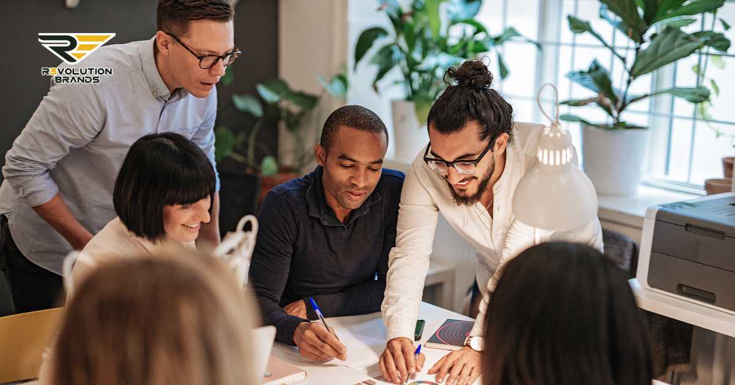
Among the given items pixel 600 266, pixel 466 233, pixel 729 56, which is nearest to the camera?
pixel 600 266

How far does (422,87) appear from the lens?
3619mm

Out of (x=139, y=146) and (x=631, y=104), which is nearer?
(x=139, y=146)

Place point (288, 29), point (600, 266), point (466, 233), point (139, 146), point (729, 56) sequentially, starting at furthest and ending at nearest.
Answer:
point (288, 29) > point (729, 56) > point (466, 233) > point (139, 146) > point (600, 266)

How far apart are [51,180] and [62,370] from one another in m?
1.37

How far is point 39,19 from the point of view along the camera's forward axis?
7.43 ft

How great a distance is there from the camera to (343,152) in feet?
7.00

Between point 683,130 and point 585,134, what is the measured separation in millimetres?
503

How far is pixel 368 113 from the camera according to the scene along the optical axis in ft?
7.23

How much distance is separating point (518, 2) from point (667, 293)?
198 centimetres

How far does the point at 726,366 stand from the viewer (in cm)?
240

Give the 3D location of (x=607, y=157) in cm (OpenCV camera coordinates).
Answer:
(98, -14, 304)

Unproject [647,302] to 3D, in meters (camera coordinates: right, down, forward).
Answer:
(0.84, 0.33, 2.24)

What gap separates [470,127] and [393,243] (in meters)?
0.50

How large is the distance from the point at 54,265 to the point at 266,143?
7.98 ft

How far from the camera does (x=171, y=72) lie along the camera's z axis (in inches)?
82.8

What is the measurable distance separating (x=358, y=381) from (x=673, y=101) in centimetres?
220

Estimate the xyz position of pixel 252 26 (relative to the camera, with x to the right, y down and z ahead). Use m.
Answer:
(-0.66, -0.95, 4.30)

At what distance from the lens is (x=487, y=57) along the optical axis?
2.26m

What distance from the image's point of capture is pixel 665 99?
129 inches

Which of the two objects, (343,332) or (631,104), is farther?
(631,104)

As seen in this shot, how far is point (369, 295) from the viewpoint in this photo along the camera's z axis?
222 centimetres

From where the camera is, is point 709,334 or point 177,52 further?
point 709,334
